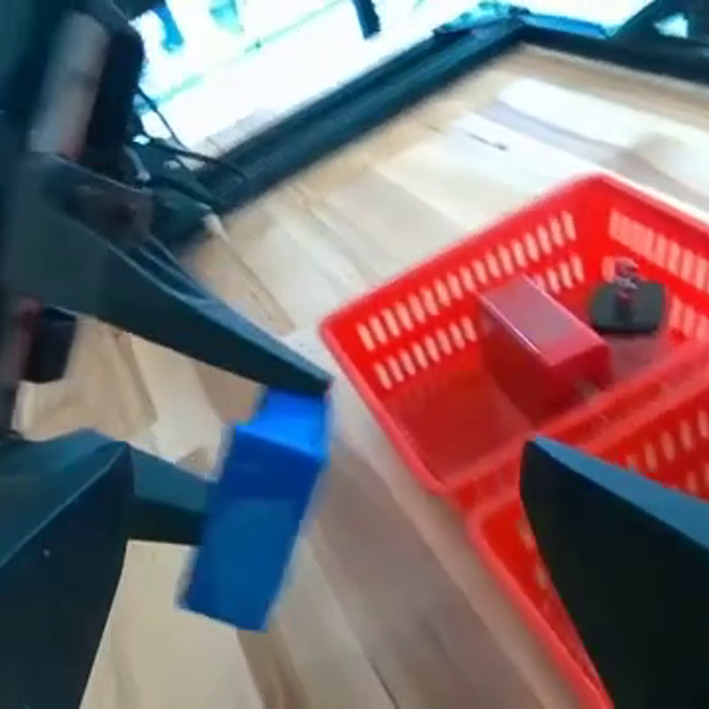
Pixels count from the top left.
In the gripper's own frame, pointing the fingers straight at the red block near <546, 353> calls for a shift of 9.5 cm right and 3.2 cm down.
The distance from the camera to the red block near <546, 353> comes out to 25.1 cm.
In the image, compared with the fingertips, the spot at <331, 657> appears lower.
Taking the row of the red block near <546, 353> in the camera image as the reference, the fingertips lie below it.
